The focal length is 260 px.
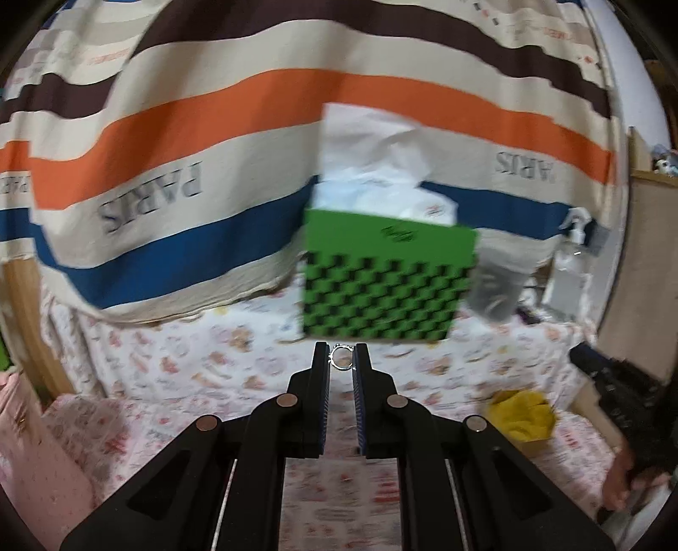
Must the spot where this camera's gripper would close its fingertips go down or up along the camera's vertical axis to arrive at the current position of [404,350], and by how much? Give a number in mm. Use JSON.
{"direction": "down", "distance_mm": 50}

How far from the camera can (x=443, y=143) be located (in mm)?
292

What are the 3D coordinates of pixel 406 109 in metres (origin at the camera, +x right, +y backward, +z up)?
(0.087, -0.267, 0.219)

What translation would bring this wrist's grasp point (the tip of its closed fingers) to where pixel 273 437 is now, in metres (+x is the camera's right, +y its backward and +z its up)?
(-0.017, 0.071, -0.007)

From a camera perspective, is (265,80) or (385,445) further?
(265,80)

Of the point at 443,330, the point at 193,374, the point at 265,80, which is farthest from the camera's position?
the point at 193,374

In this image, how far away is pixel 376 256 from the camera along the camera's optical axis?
24.0 cm

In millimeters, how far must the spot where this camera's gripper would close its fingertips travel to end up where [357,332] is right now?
148

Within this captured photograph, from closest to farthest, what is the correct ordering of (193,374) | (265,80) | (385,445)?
(385,445) < (265,80) < (193,374)

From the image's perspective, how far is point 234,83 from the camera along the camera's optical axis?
183mm

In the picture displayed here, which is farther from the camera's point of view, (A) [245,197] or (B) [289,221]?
(B) [289,221]

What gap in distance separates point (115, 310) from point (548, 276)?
0.716m

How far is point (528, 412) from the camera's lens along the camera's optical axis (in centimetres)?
29.2

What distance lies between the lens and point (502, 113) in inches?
10.83

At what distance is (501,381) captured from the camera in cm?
35.6

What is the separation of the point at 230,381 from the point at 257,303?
121 millimetres

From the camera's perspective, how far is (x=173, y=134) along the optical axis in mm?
189

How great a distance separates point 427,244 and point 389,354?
14.8 cm

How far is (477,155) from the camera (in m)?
0.303

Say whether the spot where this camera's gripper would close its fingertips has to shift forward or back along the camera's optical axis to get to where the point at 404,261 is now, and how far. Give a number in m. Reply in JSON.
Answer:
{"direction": "forward", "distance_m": 0.113}

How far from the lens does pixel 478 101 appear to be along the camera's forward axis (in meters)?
0.260

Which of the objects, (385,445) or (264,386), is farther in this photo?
(264,386)

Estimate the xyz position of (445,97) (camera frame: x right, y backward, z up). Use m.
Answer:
(0.143, -0.256, 0.244)

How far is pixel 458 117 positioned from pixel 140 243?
1.382 ft

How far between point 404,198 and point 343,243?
0.284ft

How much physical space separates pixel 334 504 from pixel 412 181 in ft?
1.222

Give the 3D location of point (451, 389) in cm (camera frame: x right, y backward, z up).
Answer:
(17.5, -34.8, -16.4)
